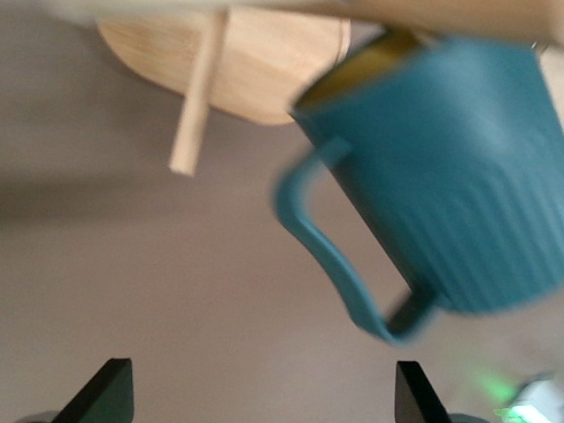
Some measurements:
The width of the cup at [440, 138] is 0.10 m.
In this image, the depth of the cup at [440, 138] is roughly 0.14 m.
